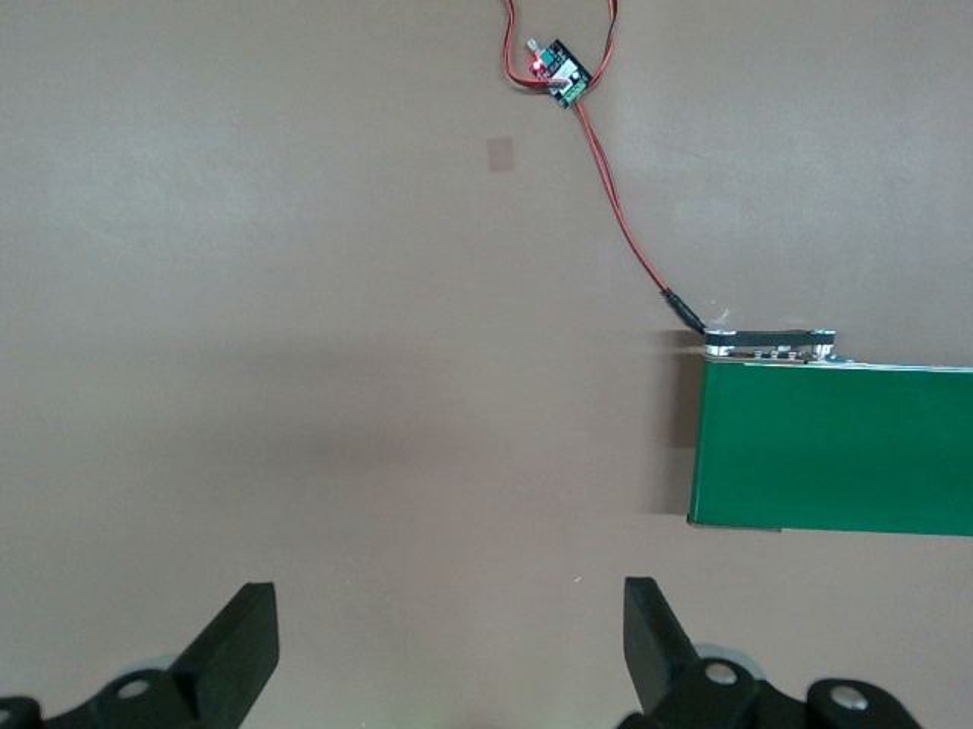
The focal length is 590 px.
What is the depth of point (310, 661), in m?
0.666
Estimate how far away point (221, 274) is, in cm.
58.5
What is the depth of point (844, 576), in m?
0.603
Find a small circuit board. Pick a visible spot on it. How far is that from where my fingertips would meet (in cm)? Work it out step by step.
Where the fingertips would meet: pixel (454, 593), depth: about 16.4 cm
Small circuit board: pixel (552, 61), depth: about 51.9 cm
Forward = object depth - fingertip depth = 51.9 - 16.4 = 35.5 cm
Right of the fingertips: about 6.5 cm
Down from the fingertips: about -33.7 cm
Distance = sqrt(forward^2 + right^2 + down^2) = sqrt(35.5^2 + 6.5^2 + (-33.7)^2) = 49.4 cm
